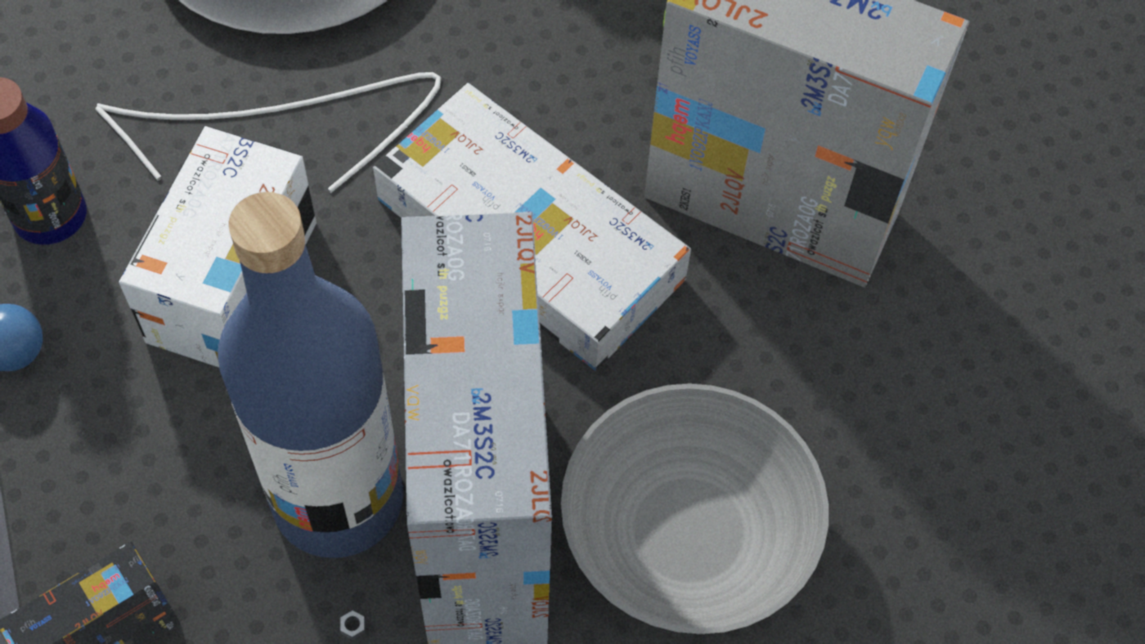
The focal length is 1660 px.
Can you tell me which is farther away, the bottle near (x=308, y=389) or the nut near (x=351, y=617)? It's the nut.
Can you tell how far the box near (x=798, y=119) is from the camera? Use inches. The depth is 36.3 inches.
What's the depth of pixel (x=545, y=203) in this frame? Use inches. Roughly 39.8 inches from the viewpoint.
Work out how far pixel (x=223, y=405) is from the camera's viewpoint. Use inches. Depth: 38.8 inches.
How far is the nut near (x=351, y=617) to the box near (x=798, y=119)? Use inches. Around 14.6 inches, point to point.
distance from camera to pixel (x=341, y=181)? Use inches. I'd say 41.6 inches.
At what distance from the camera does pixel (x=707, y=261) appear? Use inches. About 40.9 inches from the camera.
